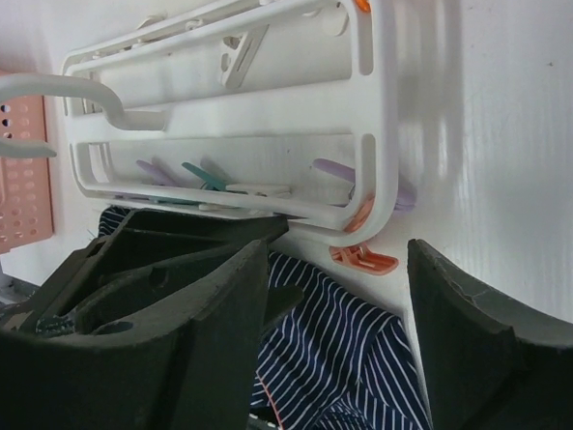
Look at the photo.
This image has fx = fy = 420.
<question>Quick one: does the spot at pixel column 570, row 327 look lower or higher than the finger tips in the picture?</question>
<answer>Lower.</answer>
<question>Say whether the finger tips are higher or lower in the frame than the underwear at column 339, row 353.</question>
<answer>Higher.</answer>
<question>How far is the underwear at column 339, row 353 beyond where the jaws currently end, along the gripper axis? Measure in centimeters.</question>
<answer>0.8 cm.</answer>
